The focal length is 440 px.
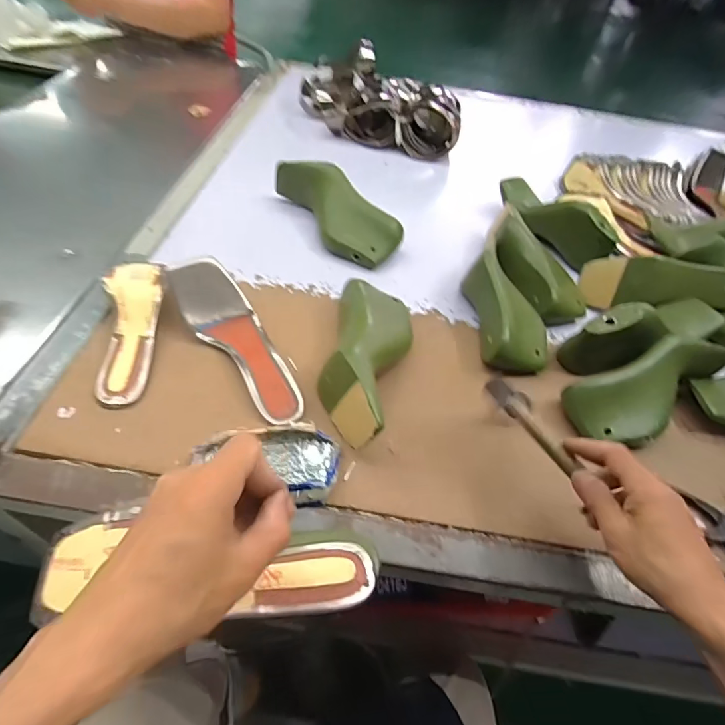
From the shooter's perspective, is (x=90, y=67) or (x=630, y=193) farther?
(x=90, y=67)

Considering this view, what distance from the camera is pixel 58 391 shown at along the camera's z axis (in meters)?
0.463

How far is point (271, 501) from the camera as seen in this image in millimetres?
257

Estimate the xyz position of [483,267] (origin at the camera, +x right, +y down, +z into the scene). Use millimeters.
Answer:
(157, -122, 571)

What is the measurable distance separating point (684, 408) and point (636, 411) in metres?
0.088

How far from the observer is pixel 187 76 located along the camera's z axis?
1.272 meters

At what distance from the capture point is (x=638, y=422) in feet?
1.559

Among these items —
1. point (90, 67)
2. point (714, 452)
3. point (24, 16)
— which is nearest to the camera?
point (714, 452)

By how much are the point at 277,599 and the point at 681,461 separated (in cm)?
44.1

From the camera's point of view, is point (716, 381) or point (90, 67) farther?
point (90, 67)

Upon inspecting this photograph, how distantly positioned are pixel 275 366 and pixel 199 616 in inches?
12.09

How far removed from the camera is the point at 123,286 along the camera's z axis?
1.678ft

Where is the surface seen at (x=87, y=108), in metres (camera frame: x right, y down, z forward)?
(-0.750, -0.692, 1.207)

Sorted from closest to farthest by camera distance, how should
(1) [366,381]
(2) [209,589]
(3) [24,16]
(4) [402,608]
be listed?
(2) [209,589], (1) [366,381], (4) [402,608], (3) [24,16]

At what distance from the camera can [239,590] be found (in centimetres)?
22.5

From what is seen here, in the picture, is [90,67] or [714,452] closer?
[714,452]

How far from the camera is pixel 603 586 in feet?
1.296

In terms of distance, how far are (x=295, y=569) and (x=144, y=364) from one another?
295 millimetres

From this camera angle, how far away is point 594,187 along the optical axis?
82.7cm

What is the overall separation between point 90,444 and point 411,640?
549 mm

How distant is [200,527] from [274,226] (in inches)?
22.08

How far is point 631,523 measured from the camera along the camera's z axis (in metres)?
0.312

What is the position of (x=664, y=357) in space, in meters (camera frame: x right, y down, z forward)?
(0.339, -0.006, 0.497)
